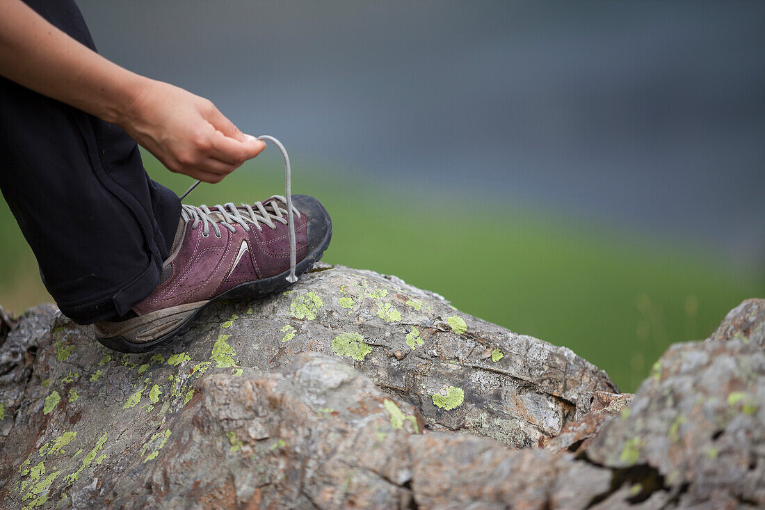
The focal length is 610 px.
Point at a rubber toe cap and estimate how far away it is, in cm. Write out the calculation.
Pixel: (314, 221)
Endpoints: (304, 195), (325, 249)
Apparent span = √((325 − 304)² + (249 − 195)²) = 58 px
Real span ≈ 7.0 cm
Depth = focal length × real span / apparent span = 610 × 7.0 / 58 = 73.6 cm
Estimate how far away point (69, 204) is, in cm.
51.3
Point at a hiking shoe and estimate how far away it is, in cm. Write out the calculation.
Pixel: (222, 266)
Endpoints: (100, 341), (320, 204)
Apparent span = √((320 − 100)² + (341 − 204)²) = 259 px
Real span ≈ 27.7 cm
Depth = focal length × real span / apparent span = 610 × 27.7 / 259 = 65.2 cm
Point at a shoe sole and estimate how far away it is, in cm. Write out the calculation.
Pixel: (190, 312)
Endpoints: (107, 346), (327, 245)
Apparent span = √((327 − 107)² + (346 − 245)²) = 242 px
Real span ≈ 24.8 cm
Depth = focal length × real span / apparent span = 610 × 24.8 / 242 = 62.5 cm
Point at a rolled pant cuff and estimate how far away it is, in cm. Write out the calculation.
Pixel: (114, 298)
Endpoints: (71, 319), (159, 275)
Apparent span = √((159 − 71)² + (319 − 275)²) = 98 px
Real span ≈ 9.1 cm
Depth = focal length × real span / apparent span = 610 × 9.1 / 98 = 56.6 cm
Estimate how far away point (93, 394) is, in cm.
64.0
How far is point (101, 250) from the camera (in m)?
0.54
